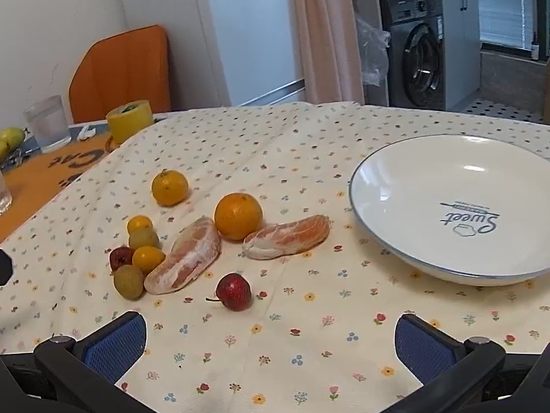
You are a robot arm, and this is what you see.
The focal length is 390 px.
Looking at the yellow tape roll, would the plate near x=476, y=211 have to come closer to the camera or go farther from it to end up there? Farther.
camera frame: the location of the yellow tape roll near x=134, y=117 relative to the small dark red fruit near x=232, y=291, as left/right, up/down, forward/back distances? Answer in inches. Left: 7.9 inches, up: 8.8 inches and forward: 13.7 inches.
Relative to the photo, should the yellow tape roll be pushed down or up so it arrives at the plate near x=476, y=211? Down.
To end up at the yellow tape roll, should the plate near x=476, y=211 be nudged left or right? Left.
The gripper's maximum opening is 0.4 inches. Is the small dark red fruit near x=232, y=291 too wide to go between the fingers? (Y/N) Y.
